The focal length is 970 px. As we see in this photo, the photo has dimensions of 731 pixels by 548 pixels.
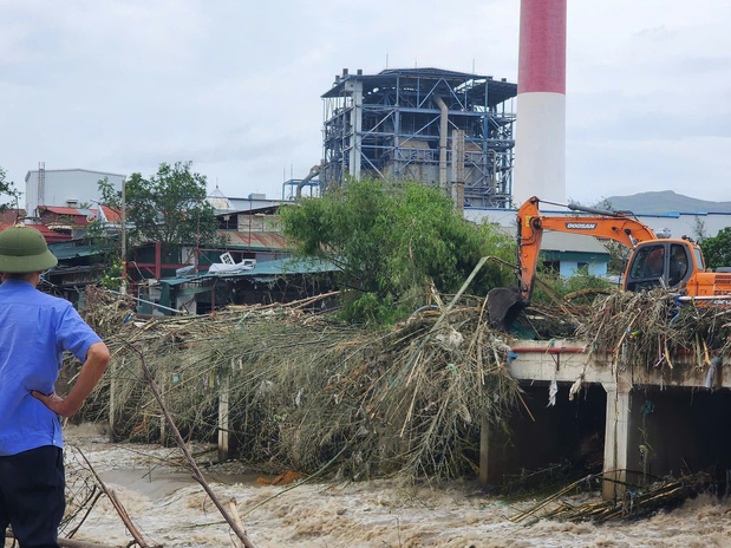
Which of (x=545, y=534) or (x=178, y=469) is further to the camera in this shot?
(x=178, y=469)

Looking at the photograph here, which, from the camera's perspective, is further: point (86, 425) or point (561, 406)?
point (86, 425)

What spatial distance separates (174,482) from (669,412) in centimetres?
845

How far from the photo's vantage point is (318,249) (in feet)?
75.3

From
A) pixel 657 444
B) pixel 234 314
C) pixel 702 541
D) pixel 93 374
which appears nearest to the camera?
pixel 93 374

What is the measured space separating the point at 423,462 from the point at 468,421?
7.15 ft

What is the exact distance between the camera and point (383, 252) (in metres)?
21.5

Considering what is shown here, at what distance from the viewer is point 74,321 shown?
441 centimetres

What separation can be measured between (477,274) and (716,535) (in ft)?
29.0

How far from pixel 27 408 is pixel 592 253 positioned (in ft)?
99.6

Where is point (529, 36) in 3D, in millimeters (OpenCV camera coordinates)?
(7226, -10477, 43011)

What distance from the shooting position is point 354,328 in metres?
18.3

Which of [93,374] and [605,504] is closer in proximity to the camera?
[93,374]

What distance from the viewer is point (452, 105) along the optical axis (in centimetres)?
6753

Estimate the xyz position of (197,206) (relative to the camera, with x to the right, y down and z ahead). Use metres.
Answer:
(-6.68, -2.71, 38.75)

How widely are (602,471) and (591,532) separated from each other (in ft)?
7.62

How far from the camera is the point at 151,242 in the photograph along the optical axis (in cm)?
3854

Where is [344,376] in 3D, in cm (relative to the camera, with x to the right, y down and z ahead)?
(-33, 160, 1530)

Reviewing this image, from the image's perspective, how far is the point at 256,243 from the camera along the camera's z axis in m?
41.1

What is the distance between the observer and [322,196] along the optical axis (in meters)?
23.8

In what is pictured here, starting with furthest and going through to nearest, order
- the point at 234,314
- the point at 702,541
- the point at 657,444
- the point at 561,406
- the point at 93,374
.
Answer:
1. the point at 234,314
2. the point at 561,406
3. the point at 657,444
4. the point at 702,541
5. the point at 93,374

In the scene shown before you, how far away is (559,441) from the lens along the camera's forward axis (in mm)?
16453

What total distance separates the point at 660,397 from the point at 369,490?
14.9 feet
